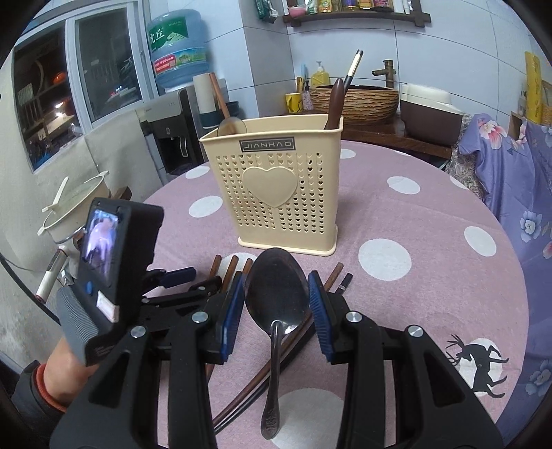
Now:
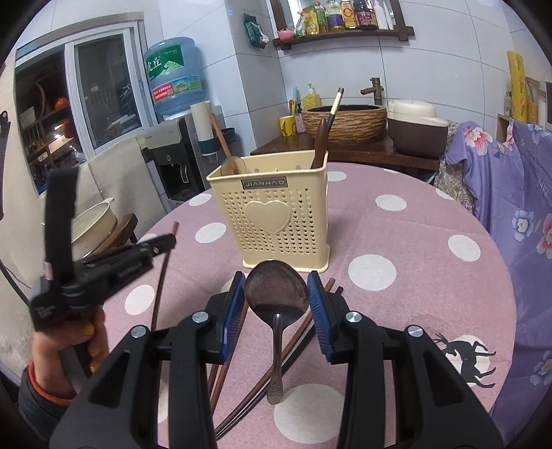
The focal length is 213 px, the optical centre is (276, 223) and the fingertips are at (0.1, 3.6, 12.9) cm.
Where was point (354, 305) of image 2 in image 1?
[364, 297]
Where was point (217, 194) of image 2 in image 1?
[212, 160]
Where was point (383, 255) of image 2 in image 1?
[397, 240]
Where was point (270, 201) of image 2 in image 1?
[273, 167]
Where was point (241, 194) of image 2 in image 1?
[239, 158]
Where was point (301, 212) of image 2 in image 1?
[310, 182]
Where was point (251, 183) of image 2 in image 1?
[252, 145]
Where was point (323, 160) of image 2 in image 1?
[338, 121]
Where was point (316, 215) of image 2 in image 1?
[327, 186]
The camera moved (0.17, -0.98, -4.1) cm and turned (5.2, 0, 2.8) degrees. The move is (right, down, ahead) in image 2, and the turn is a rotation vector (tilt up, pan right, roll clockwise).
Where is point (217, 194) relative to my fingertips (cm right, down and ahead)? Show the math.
Same point in image 1: (212, 160)
Lens distortion: too large to triangulate
Depth ≈ 25.5 cm
Right of the camera ≈ -7.4 cm
Down from the camera ≈ -3.6 cm
Offset = (right, down, depth) - fingertips = (-7.4, -3.6, 25.5) - (0.1, 3.6, 12.9) = (-7.5, -7.2, 12.6) cm
Would the fingertips close on that exact spot? no
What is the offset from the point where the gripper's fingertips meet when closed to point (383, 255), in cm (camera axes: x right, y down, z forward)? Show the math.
Same point in image 1: (397, 240)
Lens distortion: too large to triangulate
Depth ≈ 29.3 cm
Right of the camera ≈ 16.4 cm
Down from the camera ≈ 4.9 cm
Offset = (right, down, depth) - fingertips = (16.4, 4.9, 29.3) - (0.1, 3.6, 12.9) = (16.3, 1.3, 16.4) cm
Would the fingertips close on that exact spot? no
